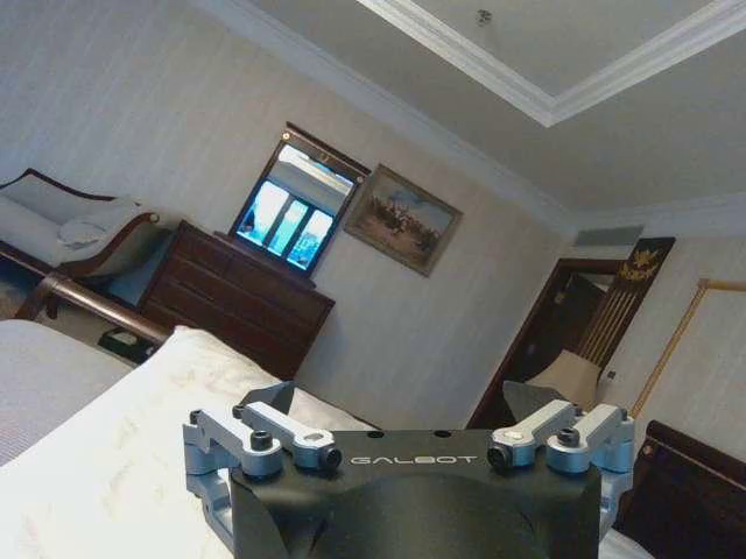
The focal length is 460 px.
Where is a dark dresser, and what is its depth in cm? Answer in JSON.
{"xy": [211, 284], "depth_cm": 303.3}
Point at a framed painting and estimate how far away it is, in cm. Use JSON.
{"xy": [398, 216], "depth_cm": 367.2}
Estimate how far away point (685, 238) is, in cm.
269.7
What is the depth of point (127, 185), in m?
3.34
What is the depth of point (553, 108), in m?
2.74
